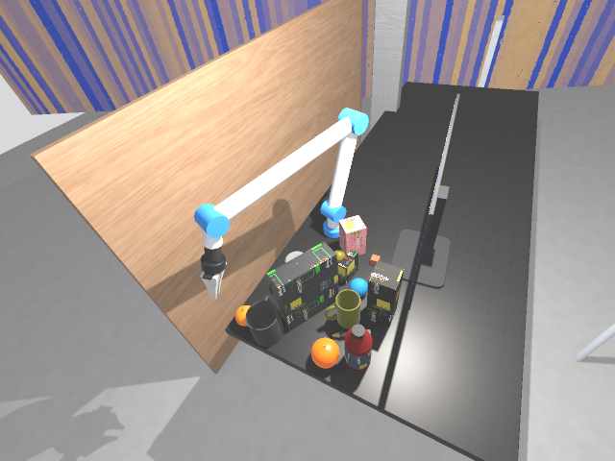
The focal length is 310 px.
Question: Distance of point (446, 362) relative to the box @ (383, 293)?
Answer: Roughly 24.4 cm

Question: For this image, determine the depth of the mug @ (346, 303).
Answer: Roughly 89.9 cm

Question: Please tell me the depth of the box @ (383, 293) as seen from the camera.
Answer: Roughly 76.8 cm

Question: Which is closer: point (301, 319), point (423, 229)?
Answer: Point (301, 319)

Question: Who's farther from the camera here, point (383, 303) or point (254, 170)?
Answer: Point (254, 170)

